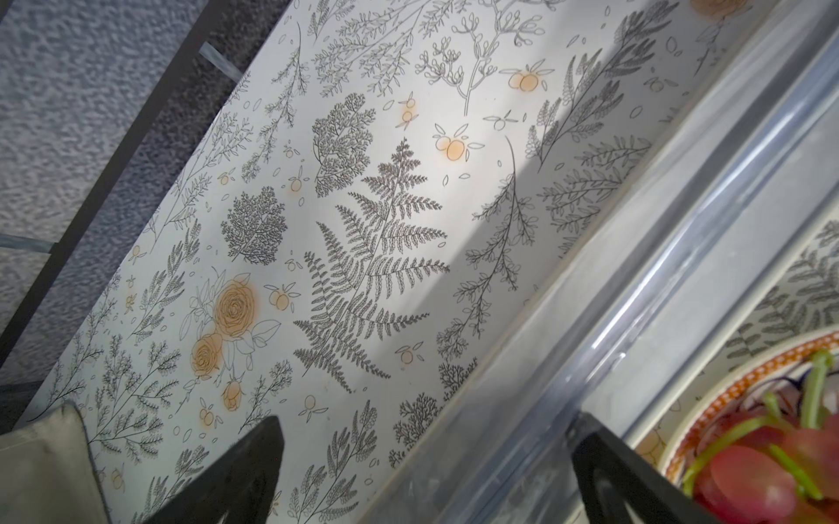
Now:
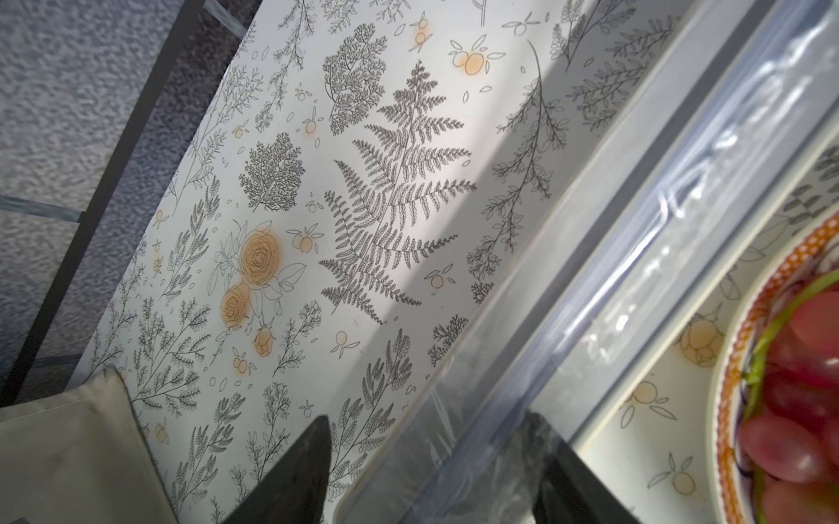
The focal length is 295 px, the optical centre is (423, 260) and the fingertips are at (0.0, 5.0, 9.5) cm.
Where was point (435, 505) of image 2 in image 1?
out of view
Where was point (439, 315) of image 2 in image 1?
[406, 391]
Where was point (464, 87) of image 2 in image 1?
[445, 171]
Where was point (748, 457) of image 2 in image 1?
out of view
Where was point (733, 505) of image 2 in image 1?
out of view
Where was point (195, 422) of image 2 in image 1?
[155, 471]
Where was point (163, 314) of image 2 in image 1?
[131, 354]
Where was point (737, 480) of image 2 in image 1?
out of view
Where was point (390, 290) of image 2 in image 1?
[362, 360]
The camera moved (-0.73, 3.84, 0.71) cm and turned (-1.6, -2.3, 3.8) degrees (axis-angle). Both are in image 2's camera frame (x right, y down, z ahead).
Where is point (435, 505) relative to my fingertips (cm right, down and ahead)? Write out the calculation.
Match in image 1: out of view, so can't triangulate
Depth by eye ≈ 9.9 cm
Right of the camera ≈ 0.4 cm
Down from the camera ≈ 7.7 cm
From the fingertips = (right, down, depth) - fingertips = (0.4, 7.7, 9.9) - (0.0, 5.0, 9.5) = (0.4, 2.7, 0.4) cm
Is that point where the fingertips would close? no
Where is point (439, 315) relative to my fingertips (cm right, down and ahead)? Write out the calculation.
Match in image 1: (406, 391)
Lens distortion: small, but non-square pixels can throw off triangulation
Depth by eye ≈ 17.1 cm
Right of the camera ≈ 0.9 cm
Down from the camera ≈ 3.0 cm
From the fingertips = (right, down, depth) - fingertips = (0.9, 3.0, 17.1) - (0.0, 5.0, 9.5) = (0.9, -2.0, 7.6) cm
Is that point where the fingertips would close? no
